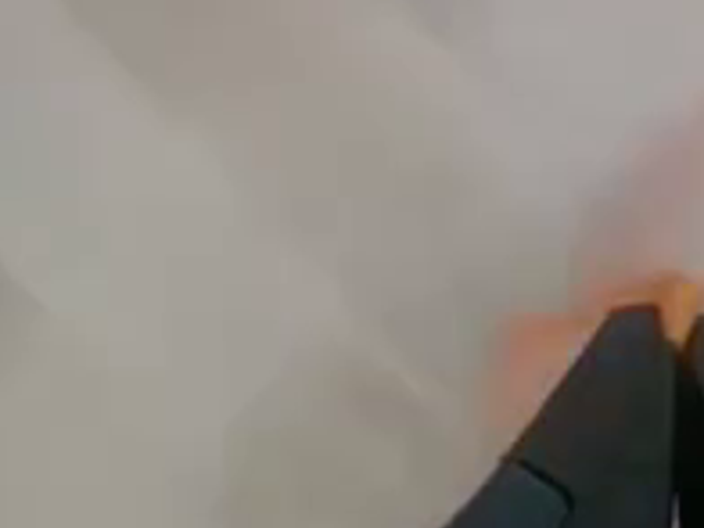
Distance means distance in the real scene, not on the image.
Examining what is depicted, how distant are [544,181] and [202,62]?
71 mm

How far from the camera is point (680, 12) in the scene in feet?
0.66

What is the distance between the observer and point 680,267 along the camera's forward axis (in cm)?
20.2

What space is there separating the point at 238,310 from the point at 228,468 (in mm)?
29

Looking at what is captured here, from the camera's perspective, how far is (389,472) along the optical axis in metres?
0.22

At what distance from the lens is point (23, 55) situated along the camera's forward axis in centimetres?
24.6

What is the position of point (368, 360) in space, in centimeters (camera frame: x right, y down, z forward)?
(0.4, 1.8, 22.2)

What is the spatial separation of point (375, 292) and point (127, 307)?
0.05m

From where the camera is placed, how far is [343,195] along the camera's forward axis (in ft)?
0.73

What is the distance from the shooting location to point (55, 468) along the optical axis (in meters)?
0.24

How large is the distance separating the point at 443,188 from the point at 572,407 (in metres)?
0.14

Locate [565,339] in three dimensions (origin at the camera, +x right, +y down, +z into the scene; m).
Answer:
(0.039, 0.014, 0.209)

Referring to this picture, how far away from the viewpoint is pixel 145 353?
0.775ft

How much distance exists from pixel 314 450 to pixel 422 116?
6.5cm

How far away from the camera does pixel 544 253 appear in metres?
0.21

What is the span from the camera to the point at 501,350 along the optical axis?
0.700 ft

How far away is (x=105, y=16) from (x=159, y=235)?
0.04 metres

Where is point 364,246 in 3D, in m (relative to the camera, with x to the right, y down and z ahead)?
(0.003, -0.003, 0.222)
